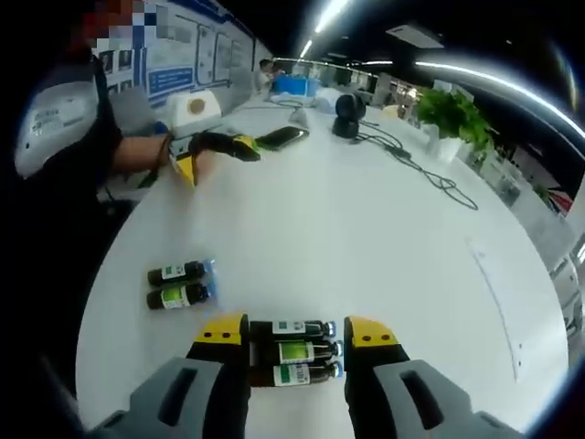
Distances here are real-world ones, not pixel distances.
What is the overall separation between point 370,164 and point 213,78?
11.653ft

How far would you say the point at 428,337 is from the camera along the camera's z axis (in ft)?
0.49

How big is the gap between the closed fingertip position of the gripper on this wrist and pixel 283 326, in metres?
0.04

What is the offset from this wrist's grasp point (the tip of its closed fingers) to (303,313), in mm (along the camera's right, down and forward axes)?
(-10, 24, 36)

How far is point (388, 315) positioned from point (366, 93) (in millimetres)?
6347

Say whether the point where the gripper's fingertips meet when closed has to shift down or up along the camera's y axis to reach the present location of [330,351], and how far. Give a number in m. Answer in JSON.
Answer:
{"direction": "down", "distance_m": 0.042}

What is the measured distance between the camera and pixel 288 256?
0.682 feet

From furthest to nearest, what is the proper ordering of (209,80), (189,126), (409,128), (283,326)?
(209,80) > (409,128) > (189,126) > (283,326)

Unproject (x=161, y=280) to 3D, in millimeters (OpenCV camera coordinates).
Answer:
(-132, 51, 142)

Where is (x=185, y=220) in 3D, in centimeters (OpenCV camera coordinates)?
(-15.4, -0.7, 22.3)

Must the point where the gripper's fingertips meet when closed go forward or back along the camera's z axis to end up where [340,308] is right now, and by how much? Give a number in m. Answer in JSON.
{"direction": "forward", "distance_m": 0.043}

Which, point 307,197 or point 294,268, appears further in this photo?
point 307,197

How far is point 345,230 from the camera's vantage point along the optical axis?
0.821ft

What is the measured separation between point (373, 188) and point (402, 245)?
136 millimetres

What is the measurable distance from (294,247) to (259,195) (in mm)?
107

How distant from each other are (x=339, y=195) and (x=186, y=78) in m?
2.84

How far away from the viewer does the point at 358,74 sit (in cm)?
433.9

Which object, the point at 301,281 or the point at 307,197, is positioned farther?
the point at 307,197

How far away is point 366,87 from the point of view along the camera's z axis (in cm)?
453.4

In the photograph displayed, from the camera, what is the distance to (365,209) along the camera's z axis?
11.36 inches

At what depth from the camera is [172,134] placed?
0.23 meters

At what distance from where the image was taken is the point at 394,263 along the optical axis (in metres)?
0.22

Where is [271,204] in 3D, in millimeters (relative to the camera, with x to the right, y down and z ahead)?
(-42, -30, 268)

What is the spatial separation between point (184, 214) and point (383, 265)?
267mm

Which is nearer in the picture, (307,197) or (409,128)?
(307,197)

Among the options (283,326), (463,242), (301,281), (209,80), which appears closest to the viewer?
(283,326)

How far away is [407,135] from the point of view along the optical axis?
77.7 centimetres
